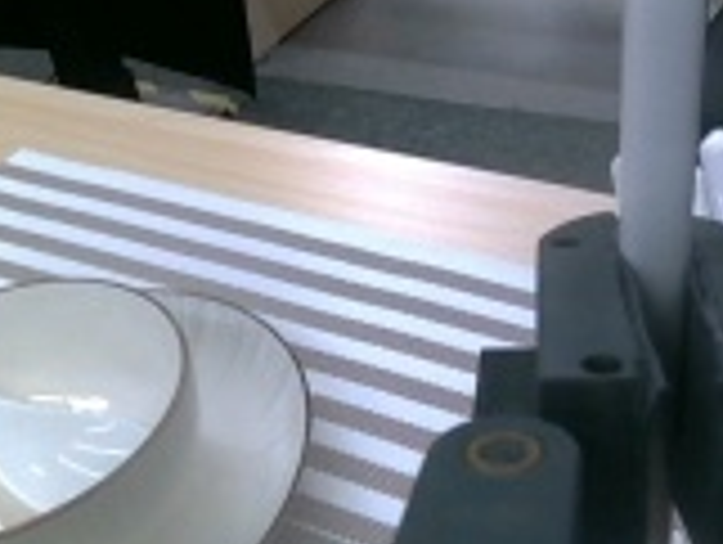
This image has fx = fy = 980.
**What is the distance between the saucer located at column 217, row 478 and the bowl located at column 101, row 361, measured point to point? Answer in centimeters. Answer in JSON.**
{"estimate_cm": 6}

**What's the length of the vector from the spot at pixel column 374, row 101 to the spot at pixel column 330, row 231? Answer in centimeters. Answer in JSON.**
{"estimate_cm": 143}

**What's the range from the camera to the bowl located at column 101, row 361? Answer in centimeters. Answer in JSON.**
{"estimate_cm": 39}

**Give me the depth of the saucer located at column 217, row 478. Answer in centimeters. Answer in JSON.**
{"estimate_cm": 39}

**Depth estimate for the spot at pixel column 374, row 101, please. Answer in centimeters. Answer in JSON.**
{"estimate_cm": 190}

**Tell me the distance from the viewpoint to the spot at pixel column 599, row 51. Answer in centimeters. Answer in JSON.**
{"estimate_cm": 192}

**distance camera the spot at pixel column 177, row 132
Answer in centimeters. Answer in JSON.**
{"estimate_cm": 60}

